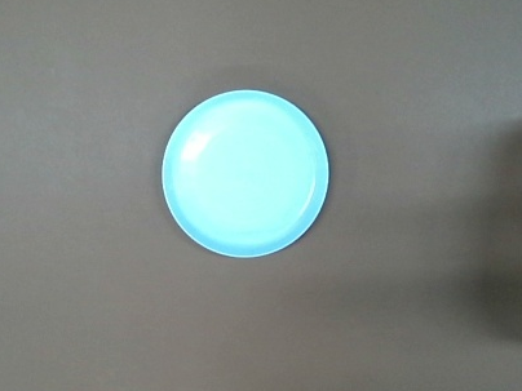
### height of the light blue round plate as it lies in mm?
16

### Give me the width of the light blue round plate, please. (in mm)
183

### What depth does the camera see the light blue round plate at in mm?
568

